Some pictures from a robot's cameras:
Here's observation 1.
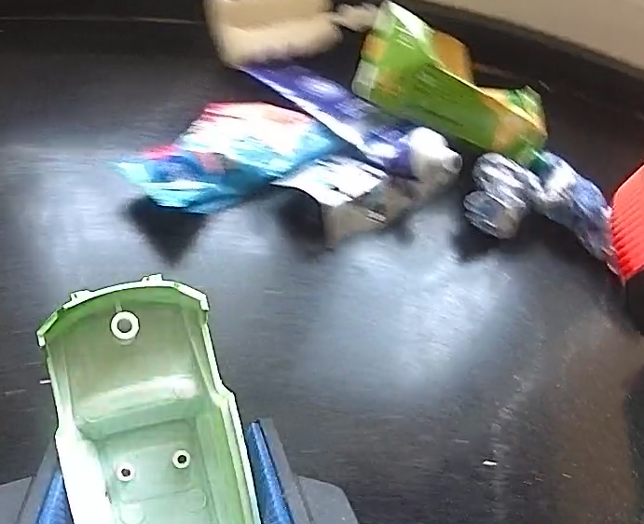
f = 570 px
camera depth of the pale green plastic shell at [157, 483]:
10.1 cm
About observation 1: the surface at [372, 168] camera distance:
31.8 cm
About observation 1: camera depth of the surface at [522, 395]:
28.8 cm
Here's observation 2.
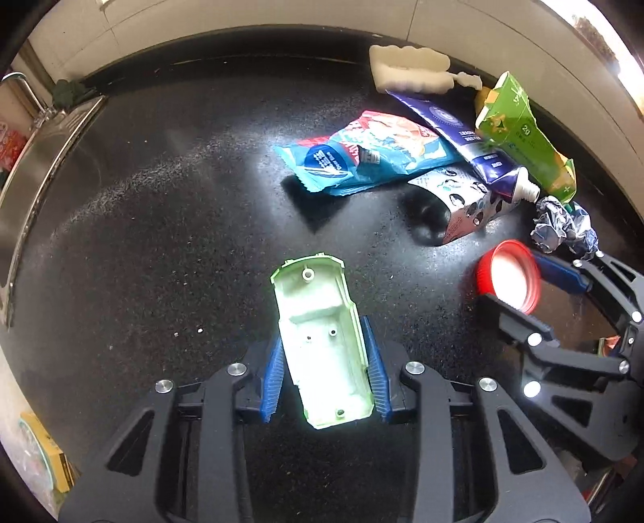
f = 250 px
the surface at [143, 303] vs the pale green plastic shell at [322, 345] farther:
the surface at [143, 303]
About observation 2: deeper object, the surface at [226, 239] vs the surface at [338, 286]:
the surface at [226, 239]
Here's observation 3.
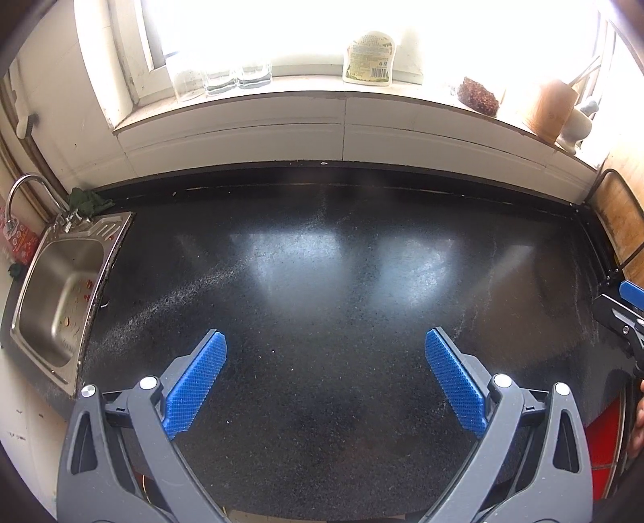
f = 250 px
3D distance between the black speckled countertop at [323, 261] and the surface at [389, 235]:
11.4 cm
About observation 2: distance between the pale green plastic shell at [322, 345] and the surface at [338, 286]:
2.8 cm
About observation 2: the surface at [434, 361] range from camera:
12.6 cm
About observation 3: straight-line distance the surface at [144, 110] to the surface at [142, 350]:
44.5 cm
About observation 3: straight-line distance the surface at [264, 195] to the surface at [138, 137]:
29.1 cm
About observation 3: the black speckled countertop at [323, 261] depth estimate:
34.6 cm
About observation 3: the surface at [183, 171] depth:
40.8 cm
